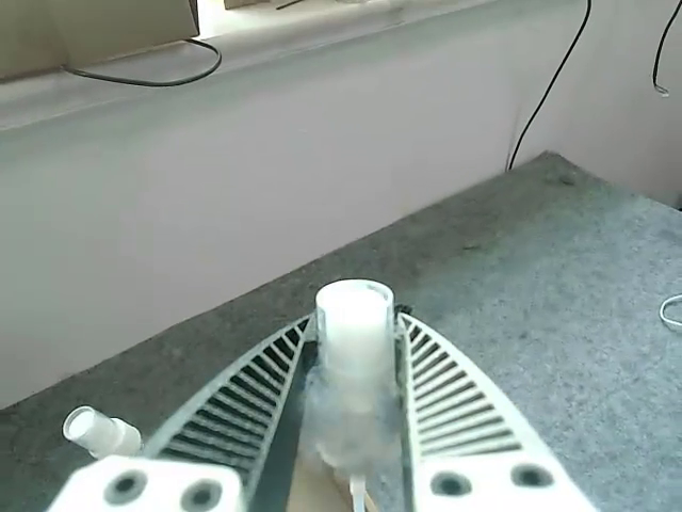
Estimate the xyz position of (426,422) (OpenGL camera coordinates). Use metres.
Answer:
(0.016, -0.032, -0.092)

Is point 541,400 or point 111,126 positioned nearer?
point 111,126

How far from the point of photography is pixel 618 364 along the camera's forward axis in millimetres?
424

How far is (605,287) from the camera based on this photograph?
0.499 m

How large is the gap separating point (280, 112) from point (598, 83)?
51.1 cm

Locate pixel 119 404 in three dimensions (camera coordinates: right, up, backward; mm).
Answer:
(-196, -133, -430)

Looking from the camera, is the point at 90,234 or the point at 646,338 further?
the point at 646,338

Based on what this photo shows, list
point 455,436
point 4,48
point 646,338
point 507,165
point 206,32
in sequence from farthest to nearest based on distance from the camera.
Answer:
point 507,165 → point 646,338 → point 206,32 → point 4,48 → point 455,436

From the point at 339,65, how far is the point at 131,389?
0.356 meters

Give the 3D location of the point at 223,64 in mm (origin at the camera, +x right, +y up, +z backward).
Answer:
(-92, 149, -377)

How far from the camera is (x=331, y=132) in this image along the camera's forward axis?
19.30 inches

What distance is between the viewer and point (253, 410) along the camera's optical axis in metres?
0.097

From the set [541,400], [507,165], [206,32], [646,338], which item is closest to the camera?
[206,32]

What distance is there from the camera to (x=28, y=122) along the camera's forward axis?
0.325 metres

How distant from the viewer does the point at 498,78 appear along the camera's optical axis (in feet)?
1.929

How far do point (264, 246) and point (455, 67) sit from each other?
29.1 cm

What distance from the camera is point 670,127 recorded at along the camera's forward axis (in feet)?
2.931

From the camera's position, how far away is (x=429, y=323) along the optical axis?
0.476 metres

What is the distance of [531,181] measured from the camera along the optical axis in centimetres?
67.0

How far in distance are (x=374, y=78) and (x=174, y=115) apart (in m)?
0.202

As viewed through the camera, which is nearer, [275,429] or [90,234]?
[275,429]

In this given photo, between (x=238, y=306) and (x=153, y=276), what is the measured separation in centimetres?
9.5

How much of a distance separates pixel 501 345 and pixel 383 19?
31.7cm
